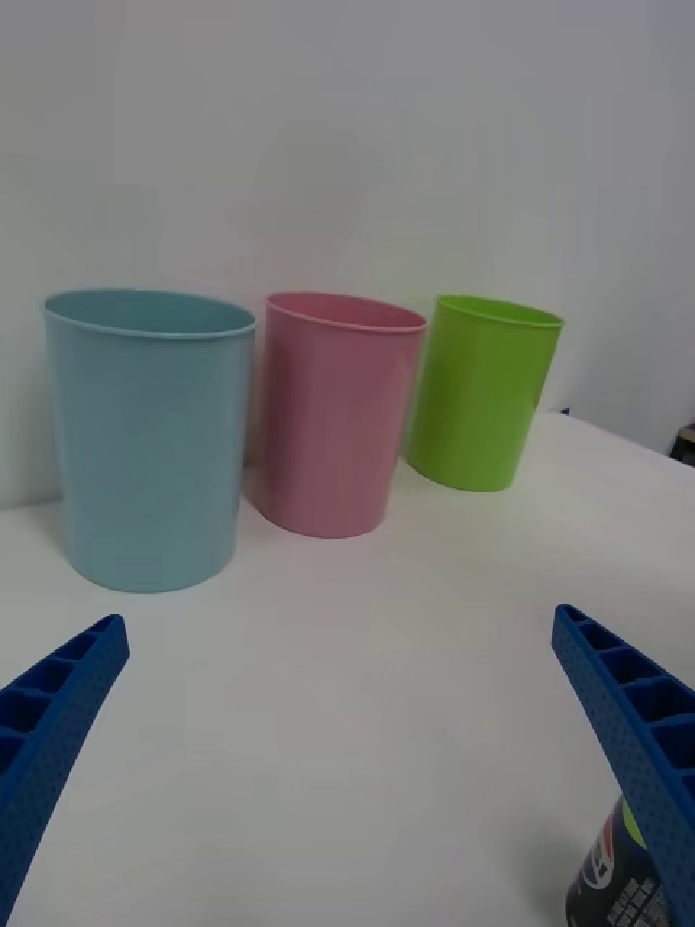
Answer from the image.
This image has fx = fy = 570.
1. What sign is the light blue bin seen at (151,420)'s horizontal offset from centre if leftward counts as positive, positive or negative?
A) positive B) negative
A
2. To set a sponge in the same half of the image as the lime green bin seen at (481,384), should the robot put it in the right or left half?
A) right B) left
A
